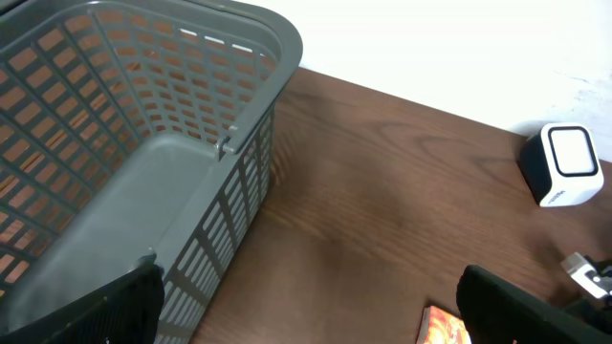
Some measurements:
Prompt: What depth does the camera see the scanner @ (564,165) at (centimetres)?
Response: 48.7 centimetres.

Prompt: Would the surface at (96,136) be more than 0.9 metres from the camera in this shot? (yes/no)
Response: No.

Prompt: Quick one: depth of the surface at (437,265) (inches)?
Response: 18.4 inches.

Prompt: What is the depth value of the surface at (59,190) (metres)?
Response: 0.402 metres.

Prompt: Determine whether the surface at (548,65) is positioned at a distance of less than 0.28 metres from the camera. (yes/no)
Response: No.

